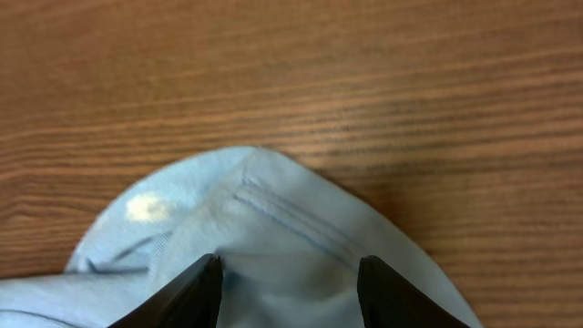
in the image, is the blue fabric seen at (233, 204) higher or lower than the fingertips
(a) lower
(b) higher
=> (b)
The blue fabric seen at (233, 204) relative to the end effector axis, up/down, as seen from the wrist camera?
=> 0.007 m up.
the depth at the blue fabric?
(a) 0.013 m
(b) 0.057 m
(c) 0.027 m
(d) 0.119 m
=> (d)
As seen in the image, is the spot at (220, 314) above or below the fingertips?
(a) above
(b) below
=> (b)
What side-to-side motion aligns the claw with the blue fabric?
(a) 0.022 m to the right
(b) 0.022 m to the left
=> (b)
